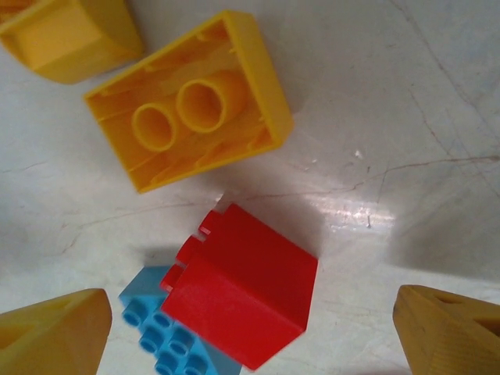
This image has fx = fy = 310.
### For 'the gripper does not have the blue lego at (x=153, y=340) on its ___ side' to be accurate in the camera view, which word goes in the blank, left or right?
Right

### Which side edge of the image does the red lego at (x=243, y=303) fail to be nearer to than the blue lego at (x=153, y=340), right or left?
Left

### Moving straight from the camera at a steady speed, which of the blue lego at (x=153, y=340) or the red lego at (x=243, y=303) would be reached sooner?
The red lego

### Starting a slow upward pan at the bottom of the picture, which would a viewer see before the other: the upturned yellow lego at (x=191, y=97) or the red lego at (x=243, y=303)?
The red lego

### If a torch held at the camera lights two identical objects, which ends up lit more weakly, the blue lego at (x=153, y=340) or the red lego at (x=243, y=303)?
The blue lego

